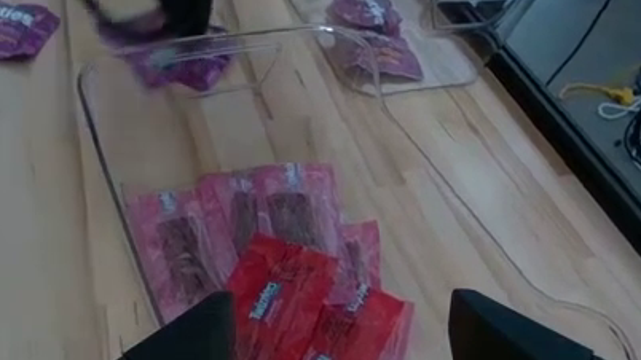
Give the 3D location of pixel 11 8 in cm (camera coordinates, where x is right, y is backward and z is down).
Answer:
(-26.1, -43.2, -14.5)

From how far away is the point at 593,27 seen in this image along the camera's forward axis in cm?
257.6

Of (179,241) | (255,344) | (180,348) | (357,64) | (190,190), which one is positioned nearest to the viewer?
(180,348)

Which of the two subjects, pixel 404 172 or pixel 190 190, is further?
pixel 404 172

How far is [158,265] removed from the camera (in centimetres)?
30.3

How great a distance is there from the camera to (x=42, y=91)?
0.382 meters

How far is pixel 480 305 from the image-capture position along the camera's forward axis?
0.095 meters

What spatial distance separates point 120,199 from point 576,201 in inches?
13.80

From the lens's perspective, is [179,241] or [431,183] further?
[431,183]

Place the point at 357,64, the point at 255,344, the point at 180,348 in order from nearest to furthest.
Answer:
the point at 180,348, the point at 255,344, the point at 357,64

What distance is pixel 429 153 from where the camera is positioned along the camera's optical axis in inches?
16.95

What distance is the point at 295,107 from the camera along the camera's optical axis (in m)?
0.433

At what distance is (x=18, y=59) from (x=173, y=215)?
0.199 metres

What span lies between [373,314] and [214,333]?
220 mm

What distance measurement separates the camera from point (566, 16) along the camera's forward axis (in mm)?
2591

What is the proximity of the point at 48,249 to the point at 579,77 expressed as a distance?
2336 mm

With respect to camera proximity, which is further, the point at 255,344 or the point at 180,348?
the point at 255,344

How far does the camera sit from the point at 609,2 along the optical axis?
2810mm

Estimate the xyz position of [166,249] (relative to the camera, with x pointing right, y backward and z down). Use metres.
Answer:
(-0.094, -0.310, 0.043)

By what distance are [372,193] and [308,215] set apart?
7.2 centimetres

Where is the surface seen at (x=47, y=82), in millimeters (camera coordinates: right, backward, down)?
(-210, -389, -75)

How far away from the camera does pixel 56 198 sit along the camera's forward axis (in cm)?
32.2

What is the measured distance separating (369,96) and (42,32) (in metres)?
0.279
